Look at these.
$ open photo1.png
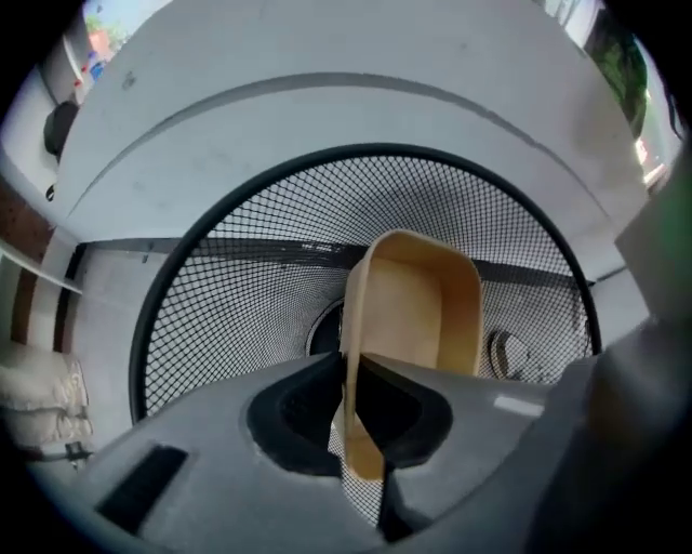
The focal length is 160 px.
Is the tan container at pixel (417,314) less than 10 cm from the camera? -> no
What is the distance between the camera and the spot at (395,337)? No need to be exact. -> 13 cm
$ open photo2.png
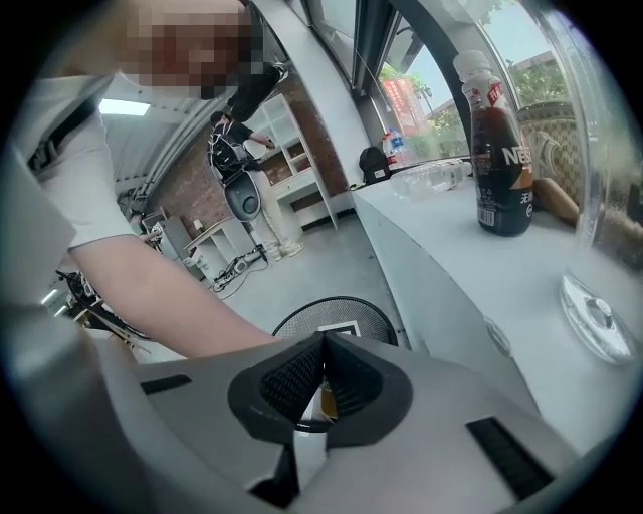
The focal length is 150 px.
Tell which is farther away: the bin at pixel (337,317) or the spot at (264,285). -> the spot at (264,285)
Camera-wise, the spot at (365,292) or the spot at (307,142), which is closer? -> the spot at (365,292)
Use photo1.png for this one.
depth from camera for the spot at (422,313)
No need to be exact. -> 14 cm
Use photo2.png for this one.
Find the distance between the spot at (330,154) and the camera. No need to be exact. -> 190 cm
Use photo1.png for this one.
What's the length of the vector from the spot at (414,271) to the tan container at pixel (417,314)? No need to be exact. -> 4 cm
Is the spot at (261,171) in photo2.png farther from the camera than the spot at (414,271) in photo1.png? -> yes
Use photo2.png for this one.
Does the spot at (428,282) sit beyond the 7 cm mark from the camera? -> yes
